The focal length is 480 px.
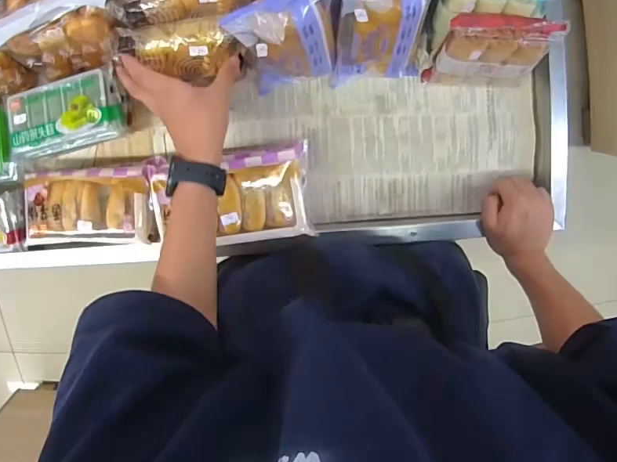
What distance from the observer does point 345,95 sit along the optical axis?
62.6 cm

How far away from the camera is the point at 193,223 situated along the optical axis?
1.513ft

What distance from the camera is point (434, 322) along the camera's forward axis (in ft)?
1.39

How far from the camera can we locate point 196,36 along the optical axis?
1.658 feet

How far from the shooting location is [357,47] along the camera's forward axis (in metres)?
0.53

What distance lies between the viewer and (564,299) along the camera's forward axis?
18.55 inches

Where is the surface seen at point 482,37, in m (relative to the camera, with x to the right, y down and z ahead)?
(0.200, -0.223, 0.496)

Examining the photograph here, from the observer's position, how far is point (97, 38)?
1.623ft

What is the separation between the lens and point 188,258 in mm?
455

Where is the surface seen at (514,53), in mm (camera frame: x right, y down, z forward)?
(243, -210, 504)

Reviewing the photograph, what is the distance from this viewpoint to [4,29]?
421 millimetres

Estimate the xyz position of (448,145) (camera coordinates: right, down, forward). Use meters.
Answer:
(0.195, -0.118, 0.642)

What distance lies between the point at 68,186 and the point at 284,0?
14.54 inches
